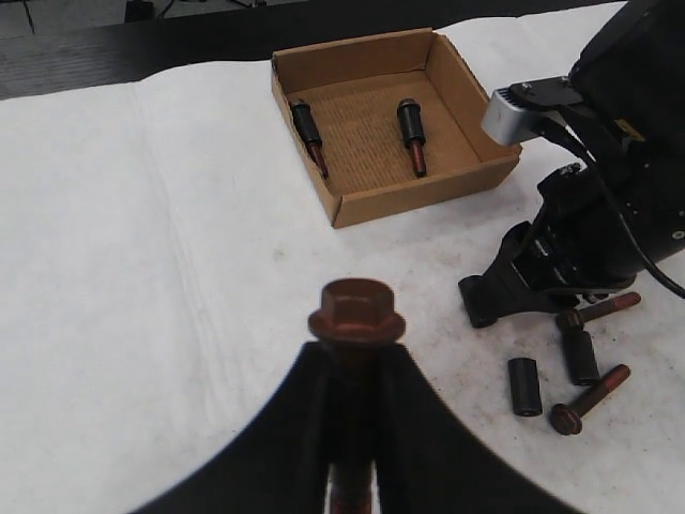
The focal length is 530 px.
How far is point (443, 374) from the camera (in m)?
0.346
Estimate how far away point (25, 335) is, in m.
0.320
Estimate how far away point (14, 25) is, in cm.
151.1
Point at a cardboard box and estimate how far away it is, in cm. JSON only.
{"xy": [353, 80], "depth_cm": 48.0}
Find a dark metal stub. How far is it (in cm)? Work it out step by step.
Location: (527, 404)
Edges: (511, 389), (538, 385)
Span in pixels = √((538 - 511)² + (389 - 385)²) = 27 px
True span ≈ 1.7 cm
Distance = focal length · true span / span in pixels = 530 · 1.7 / 27 = 33.4 cm
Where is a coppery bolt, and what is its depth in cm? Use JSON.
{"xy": [358, 313], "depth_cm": 10.5}
